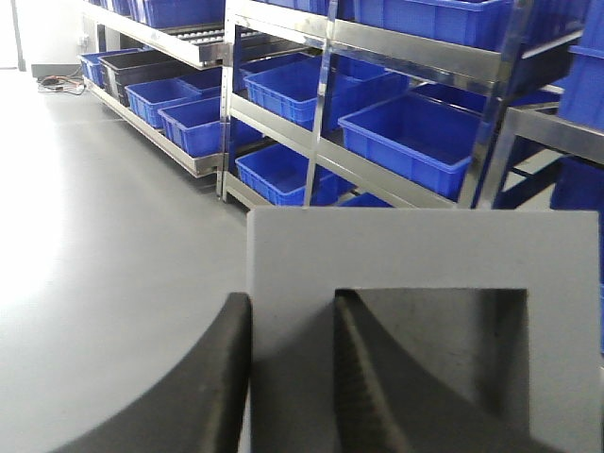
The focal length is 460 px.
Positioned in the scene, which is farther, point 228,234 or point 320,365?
point 228,234

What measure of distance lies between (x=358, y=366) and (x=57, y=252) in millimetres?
2049

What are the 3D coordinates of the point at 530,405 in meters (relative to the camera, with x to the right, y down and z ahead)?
(0.086, 0.071, 0.167)

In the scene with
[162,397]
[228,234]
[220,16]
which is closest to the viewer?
[162,397]

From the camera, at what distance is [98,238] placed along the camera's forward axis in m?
2.020

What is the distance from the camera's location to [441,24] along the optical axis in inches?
48.61

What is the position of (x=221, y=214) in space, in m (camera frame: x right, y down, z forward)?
(-0.343, 0.041, 2.302)

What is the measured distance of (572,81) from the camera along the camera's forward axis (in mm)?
1127

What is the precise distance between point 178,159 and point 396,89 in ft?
3.837

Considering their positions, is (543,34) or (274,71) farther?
(274,71)

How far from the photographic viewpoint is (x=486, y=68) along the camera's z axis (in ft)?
3.804

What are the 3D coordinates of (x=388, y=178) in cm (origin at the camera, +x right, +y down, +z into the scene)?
(31.4, -8.9, 149.2)

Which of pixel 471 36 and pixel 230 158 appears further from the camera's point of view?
pixel 230 158

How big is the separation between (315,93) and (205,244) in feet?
3.005

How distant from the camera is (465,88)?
122.0cm

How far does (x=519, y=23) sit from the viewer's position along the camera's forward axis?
107.9cm

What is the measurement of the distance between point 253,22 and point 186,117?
2.742 feet

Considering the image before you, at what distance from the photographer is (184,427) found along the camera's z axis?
6.8cm

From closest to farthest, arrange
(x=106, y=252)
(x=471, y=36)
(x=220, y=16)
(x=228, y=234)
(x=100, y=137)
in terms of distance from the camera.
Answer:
(x=471, y=36) → (x=106, y=252) → (x=228, y=234) → (x=220, y=16) → (x=100, y=137)

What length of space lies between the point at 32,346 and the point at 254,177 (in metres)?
1.101

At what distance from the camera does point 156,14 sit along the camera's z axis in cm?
241.2

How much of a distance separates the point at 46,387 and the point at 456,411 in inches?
59.03

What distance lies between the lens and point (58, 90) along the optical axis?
3905 mm
